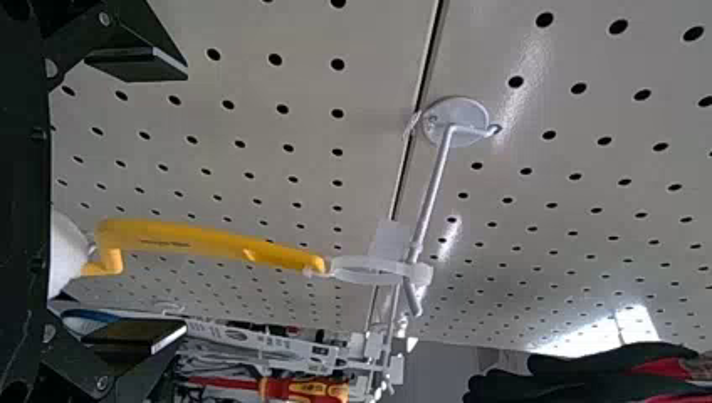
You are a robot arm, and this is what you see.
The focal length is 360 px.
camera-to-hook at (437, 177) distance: 6.7 inches.
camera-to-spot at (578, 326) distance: 15.8 inches.
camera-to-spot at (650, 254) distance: 10.6 inches.
